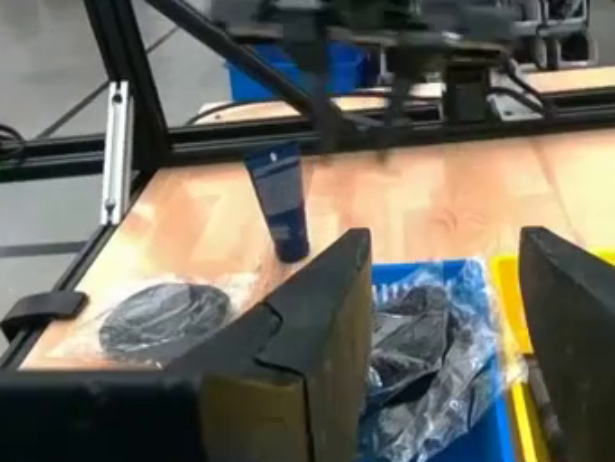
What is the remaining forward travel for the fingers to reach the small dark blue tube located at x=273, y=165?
About 32.2 centimeters.

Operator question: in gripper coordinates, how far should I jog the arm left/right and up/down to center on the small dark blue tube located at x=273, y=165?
Move the gripper 9.9 centimeters to the left and 11.4 centimeters down.

